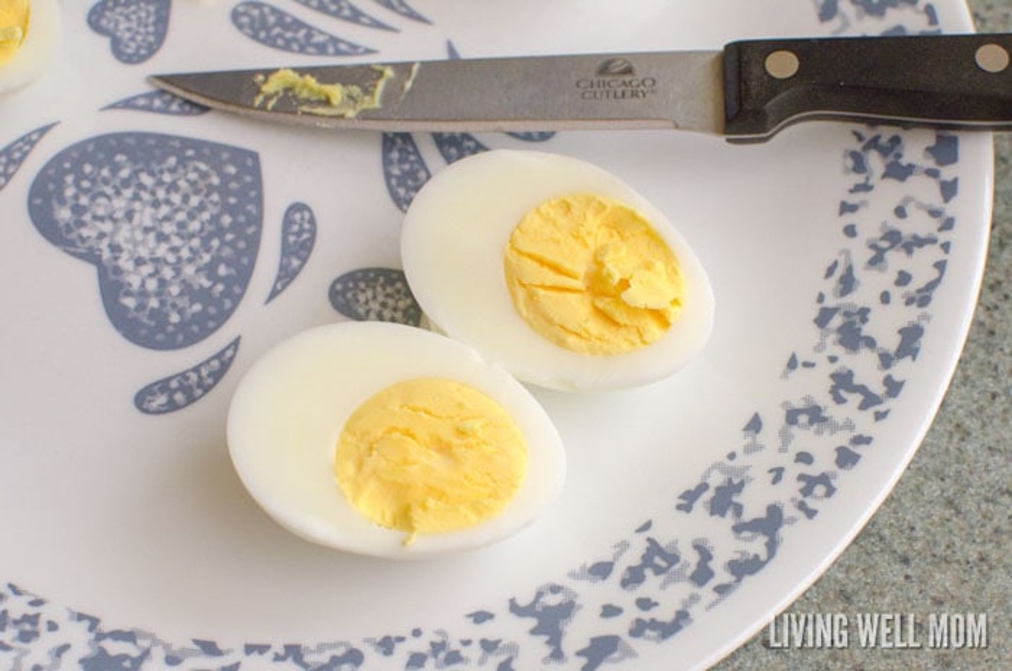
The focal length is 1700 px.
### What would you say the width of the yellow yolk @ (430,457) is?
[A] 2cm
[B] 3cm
B

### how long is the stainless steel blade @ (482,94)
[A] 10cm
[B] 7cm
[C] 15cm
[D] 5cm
A

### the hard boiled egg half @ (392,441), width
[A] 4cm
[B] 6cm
A

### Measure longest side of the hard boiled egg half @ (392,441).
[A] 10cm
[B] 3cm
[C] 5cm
C

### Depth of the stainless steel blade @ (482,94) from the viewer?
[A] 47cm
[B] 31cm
B

